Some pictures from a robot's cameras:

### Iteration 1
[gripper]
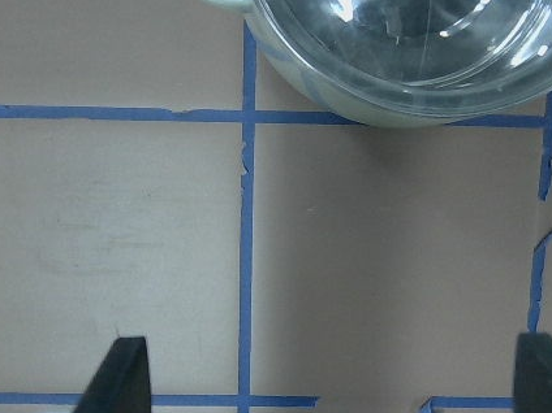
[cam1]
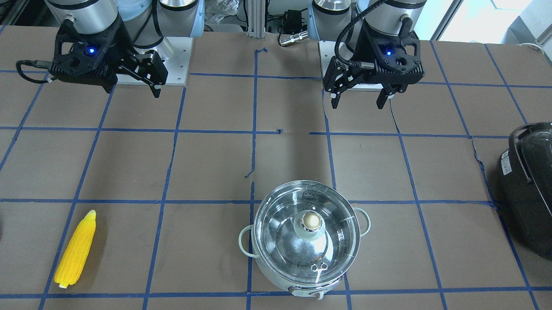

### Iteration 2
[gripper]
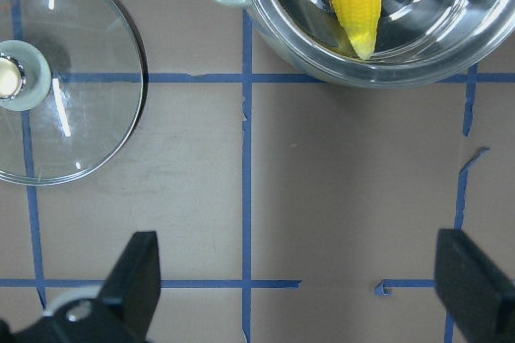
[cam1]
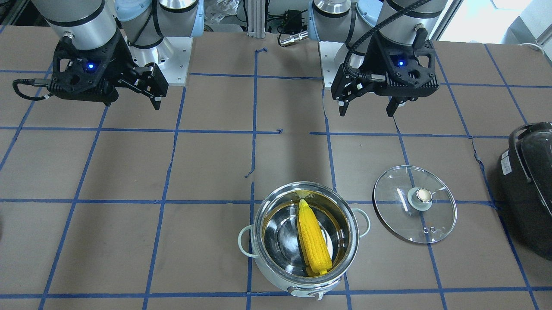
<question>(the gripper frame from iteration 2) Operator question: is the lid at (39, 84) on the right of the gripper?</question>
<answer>no</answer>
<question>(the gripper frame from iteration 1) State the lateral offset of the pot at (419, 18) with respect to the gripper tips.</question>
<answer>0.076 m right, approximately.</answer>
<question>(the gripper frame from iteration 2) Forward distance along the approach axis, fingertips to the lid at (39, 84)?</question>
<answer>0.301 m from the fingertips.</answer>
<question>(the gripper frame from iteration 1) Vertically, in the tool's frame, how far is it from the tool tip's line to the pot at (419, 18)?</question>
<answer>Looks like 0.111 m up.</answer>
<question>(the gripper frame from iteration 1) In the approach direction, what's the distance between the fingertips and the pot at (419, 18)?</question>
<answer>0.305 m ahead.</answer>
